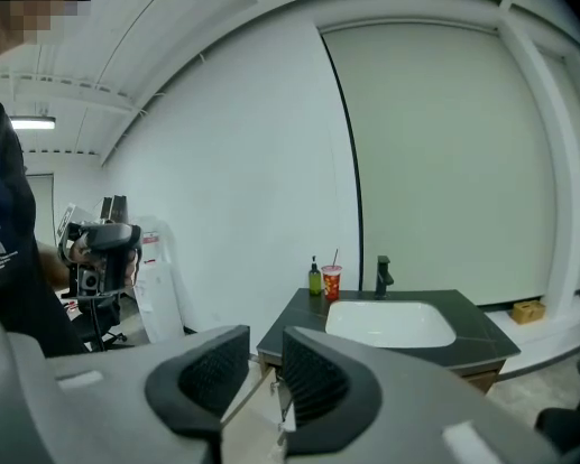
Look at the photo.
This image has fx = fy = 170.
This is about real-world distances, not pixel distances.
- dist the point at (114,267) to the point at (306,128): 37 inches
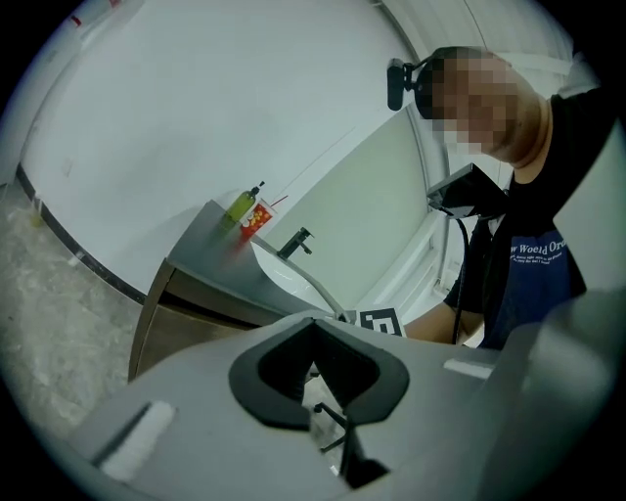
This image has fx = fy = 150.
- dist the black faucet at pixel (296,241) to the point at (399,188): 48 inches
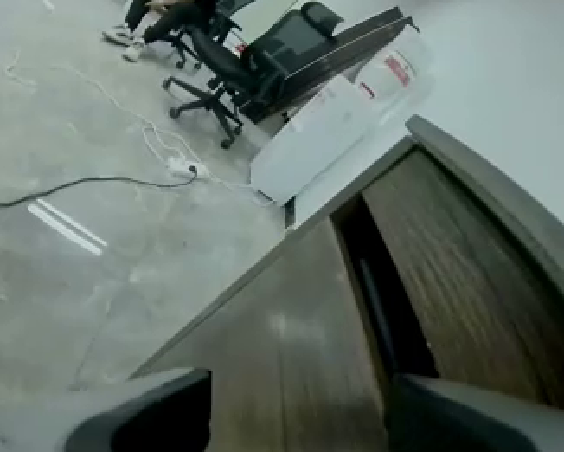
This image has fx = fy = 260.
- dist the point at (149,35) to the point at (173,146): 42 inches
